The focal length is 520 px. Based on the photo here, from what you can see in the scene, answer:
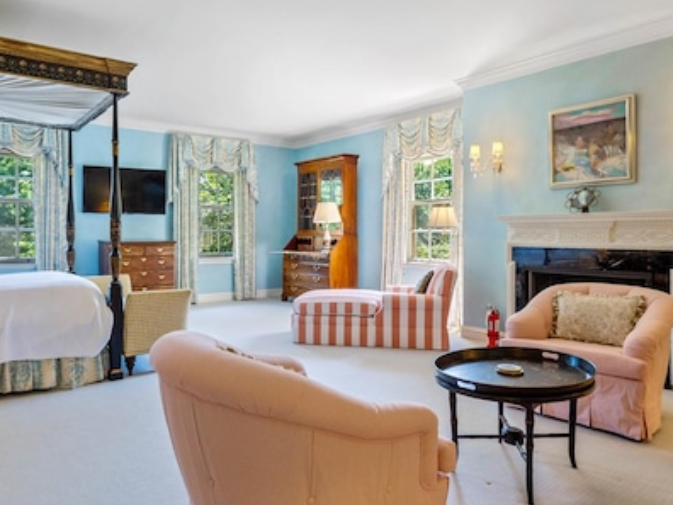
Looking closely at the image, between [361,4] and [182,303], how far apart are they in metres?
2.78

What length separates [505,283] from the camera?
17.7ft

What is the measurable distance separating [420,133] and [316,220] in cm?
194

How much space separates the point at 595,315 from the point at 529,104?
2510mm

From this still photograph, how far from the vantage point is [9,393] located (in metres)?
3.67

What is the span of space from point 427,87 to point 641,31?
7.12ft

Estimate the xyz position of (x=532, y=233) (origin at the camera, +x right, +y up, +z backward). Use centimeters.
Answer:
(183, 18, -507)

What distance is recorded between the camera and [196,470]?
1.63m

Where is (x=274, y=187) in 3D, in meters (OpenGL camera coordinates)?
(-1.13, 1.16, -9.17)

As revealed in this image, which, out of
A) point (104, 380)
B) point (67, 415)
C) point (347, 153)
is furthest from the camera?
point (347, 153)

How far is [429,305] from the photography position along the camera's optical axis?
5294 millimetres

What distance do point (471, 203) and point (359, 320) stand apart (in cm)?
177

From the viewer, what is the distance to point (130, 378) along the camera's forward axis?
416 centimetres

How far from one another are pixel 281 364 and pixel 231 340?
12.2ft

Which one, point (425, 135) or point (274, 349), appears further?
point (425, 135)

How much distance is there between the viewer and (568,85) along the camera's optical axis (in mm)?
4951

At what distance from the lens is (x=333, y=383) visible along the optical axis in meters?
4.17

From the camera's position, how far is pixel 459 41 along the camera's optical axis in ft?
15.1

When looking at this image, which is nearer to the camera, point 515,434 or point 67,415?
point 515,434

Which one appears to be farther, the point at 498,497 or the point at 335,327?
the point at 335,327

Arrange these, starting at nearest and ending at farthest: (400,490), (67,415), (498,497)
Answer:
(400,490)
(498,497)
(67,415)

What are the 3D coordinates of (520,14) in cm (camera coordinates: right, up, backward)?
(140, 183, -409)

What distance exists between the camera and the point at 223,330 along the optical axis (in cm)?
610
